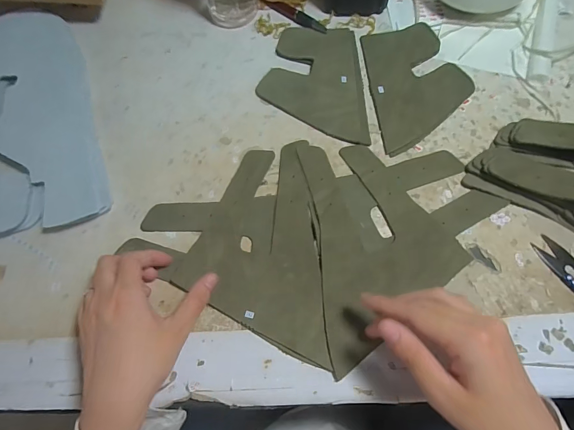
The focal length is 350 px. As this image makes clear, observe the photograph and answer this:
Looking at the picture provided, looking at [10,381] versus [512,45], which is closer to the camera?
[10,381]

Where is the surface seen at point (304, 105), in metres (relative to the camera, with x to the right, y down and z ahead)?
(0.019, -0.119, 0.381)

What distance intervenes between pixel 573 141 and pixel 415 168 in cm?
14.4

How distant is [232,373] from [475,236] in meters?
0.251

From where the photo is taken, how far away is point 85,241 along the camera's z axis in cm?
33.7

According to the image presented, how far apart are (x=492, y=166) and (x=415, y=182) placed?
0.072 metres

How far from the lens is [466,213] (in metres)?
0.333

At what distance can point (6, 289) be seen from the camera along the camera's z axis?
325 millimetres

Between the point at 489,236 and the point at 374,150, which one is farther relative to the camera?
the point at 374,150

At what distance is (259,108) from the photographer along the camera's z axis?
1.253 ft

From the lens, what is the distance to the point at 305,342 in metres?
0.296

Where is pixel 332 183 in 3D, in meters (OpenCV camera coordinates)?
(0.045, -0.031, 0.344)

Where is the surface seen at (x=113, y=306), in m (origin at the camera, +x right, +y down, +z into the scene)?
(-0.125, 0.066, 0.251)

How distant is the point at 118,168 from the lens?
0.365 meters

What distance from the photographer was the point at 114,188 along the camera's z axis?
355 mm

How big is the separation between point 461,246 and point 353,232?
9.9cm

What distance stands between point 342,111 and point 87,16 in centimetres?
35.9

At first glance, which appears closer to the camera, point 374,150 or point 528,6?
point 374,150

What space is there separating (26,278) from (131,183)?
5.05 inches

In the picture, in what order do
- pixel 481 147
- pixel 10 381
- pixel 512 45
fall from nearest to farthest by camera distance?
1. pixel 10 381
2. pixel 481 147
3. pixel 512 45

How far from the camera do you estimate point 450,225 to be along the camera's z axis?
0.327 meters

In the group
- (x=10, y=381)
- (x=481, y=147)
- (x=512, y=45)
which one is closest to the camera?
(x=10, y=381)

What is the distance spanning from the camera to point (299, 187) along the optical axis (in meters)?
0.344
